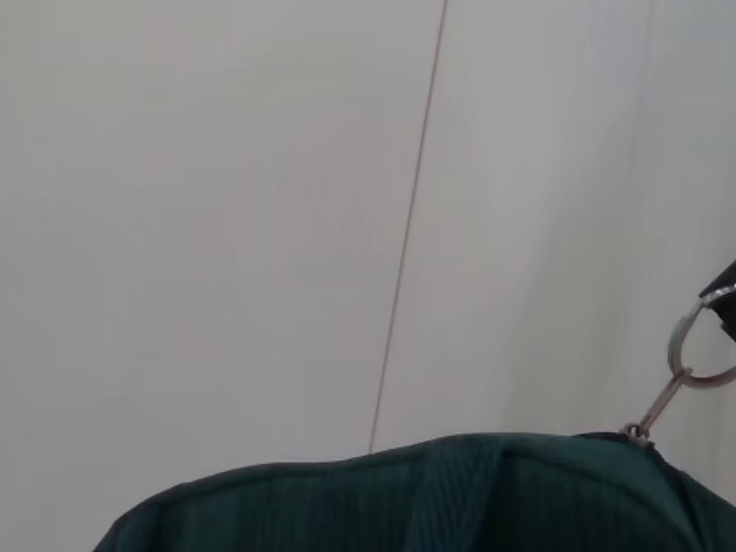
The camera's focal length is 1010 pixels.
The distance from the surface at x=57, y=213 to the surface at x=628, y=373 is 68.2 centimetres.
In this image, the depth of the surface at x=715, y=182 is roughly 118.0 centimetres.
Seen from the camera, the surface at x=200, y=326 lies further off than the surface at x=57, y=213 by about 7.6 centimetres.
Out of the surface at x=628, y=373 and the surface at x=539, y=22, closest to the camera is the surface at x=539, y=22.
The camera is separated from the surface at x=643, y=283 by 102.8 centimetres.
